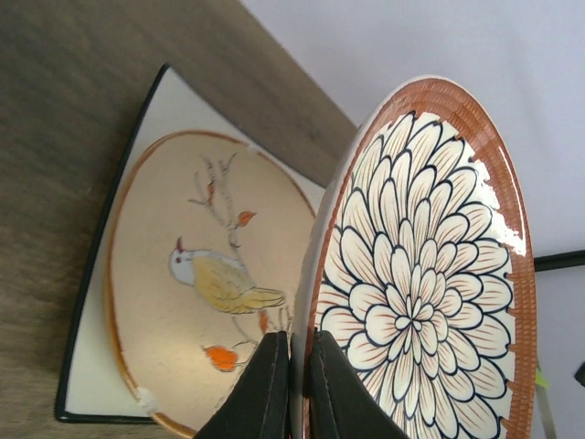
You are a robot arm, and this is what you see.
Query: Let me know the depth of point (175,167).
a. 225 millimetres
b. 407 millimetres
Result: a
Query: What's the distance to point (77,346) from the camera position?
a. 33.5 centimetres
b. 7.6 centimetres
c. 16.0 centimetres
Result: c
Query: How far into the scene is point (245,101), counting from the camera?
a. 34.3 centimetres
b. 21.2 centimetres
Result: a
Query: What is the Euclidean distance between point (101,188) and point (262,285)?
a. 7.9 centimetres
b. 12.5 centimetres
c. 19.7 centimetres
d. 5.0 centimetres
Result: b
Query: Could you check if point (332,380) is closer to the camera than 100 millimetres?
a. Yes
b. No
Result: a
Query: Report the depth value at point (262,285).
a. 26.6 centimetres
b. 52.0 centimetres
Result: a
